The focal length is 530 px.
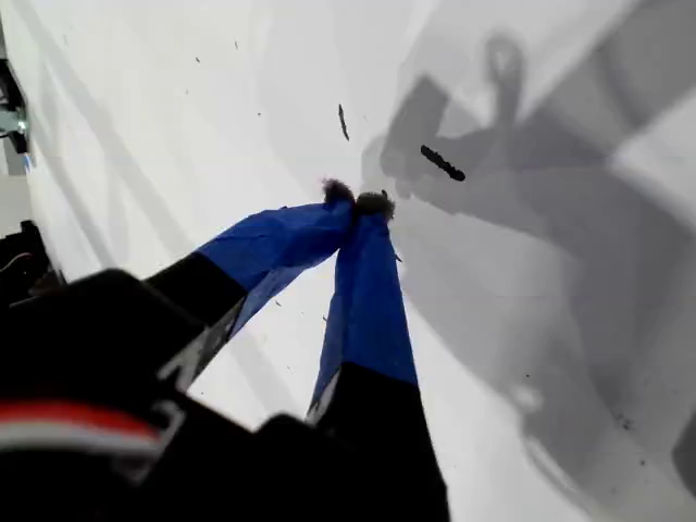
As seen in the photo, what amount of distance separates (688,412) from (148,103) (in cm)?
29.6

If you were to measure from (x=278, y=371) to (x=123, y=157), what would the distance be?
18.8 cm

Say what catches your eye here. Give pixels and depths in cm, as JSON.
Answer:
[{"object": "dark scrap", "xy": [443, 163], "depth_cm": 16.9}]

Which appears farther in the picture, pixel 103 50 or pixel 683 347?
pixel 103 50

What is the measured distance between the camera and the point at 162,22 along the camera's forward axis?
269mm

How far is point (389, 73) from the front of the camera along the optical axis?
174 millimetres

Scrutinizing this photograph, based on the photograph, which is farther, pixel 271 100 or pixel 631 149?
pixel 271 100

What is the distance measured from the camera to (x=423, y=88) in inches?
6.55

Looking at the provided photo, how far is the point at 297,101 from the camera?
213 mm

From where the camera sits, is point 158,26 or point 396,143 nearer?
point 396,143

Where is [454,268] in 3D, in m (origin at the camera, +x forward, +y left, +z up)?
(0.180, -0.037, -0.002)

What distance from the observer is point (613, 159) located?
0.431ft

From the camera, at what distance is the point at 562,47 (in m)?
0.132

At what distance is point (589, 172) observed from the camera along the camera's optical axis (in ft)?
0.449

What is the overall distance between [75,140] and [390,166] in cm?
34.0

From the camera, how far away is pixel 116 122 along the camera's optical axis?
35.4 centimetres

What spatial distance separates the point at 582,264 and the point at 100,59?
319 mm

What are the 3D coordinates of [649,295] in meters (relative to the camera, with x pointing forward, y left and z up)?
(0.136, -0.077, -0.009)
